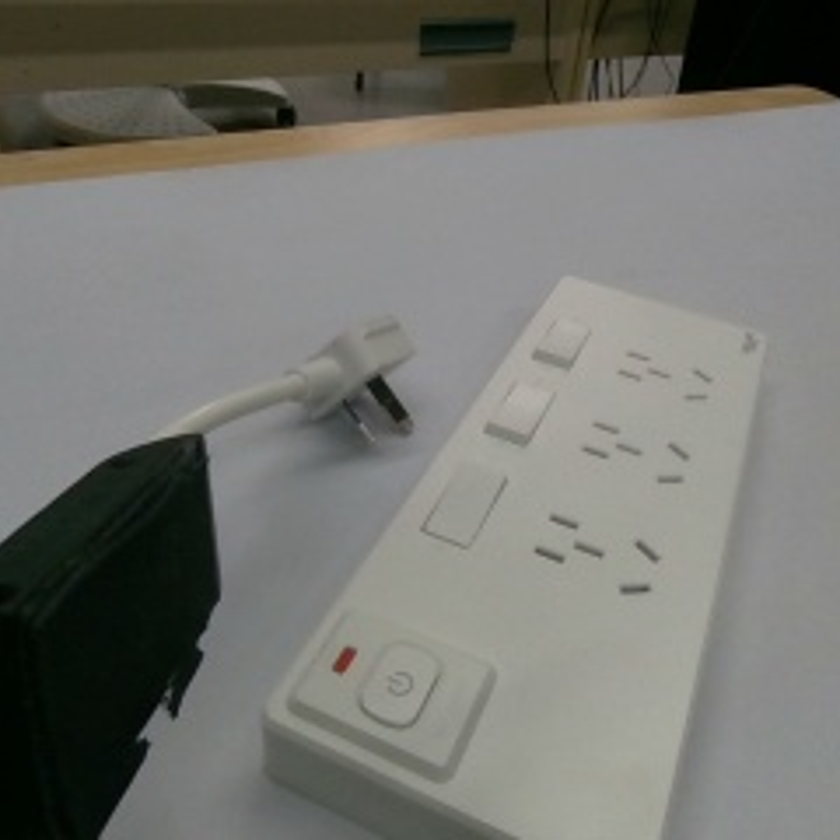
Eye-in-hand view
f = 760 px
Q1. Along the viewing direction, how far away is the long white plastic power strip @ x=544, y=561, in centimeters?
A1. 19.7 cm

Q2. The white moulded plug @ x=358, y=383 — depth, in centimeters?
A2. 24.0 cm

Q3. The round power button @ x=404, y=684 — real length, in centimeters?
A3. 1.8 cm

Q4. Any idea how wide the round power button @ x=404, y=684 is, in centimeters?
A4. 1.3 cm

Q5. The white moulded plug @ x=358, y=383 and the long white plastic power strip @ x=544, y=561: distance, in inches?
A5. 3.3 in

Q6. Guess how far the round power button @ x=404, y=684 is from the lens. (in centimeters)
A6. 16.3 cm

